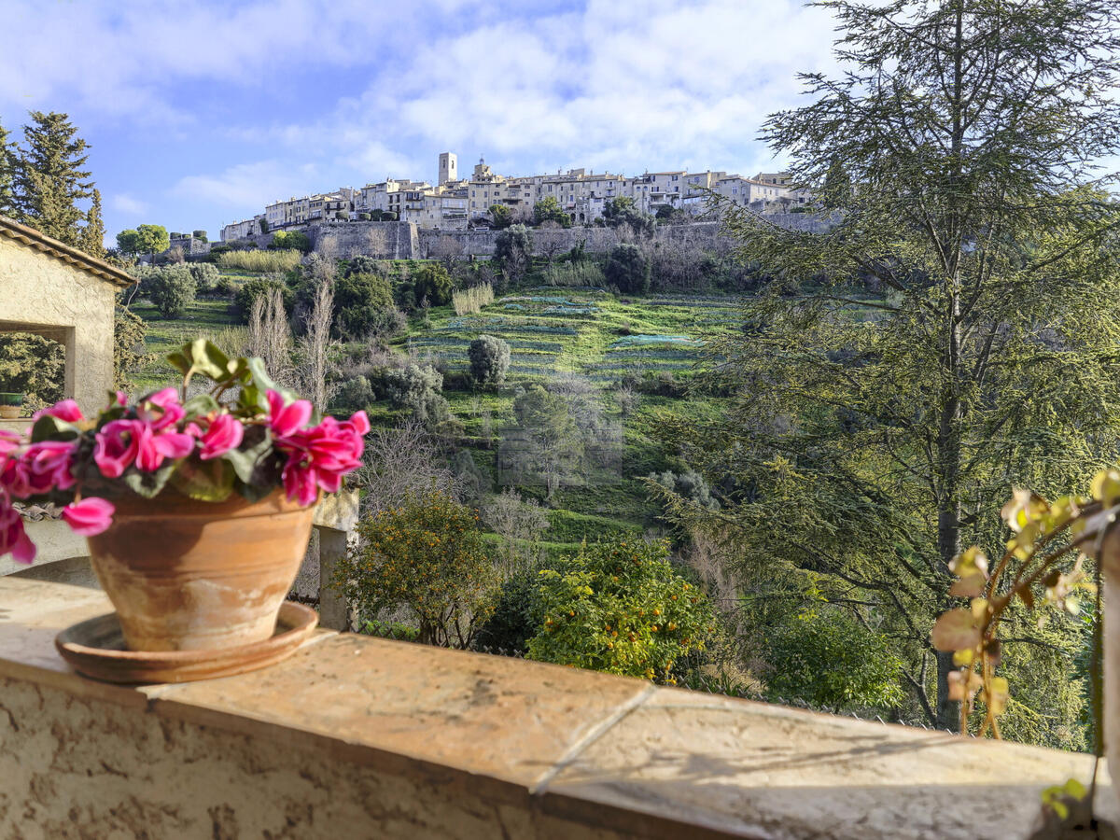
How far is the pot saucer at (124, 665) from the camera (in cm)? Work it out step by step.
Endpoints: (54, 642), (317, 627)
Physical size ≈ 35.4 cm
Size in the image = √((317 - 54)² + (642 - 627)²) = 263 px
Focal length ≈ 690 px
Distance = focal length × physical size / size in the image = 690 × 35.4 / 263 = 92.9 cm
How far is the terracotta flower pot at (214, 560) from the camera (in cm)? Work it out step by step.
Endpoints: (87, 546), (307, 546)
Physical size ≈ 28.8 cm
Size in the image = 307 - 87 = 220 px
Distance = focal length × physical size / size in the image = 690 × 28.8 / 220 = 90.3 cm
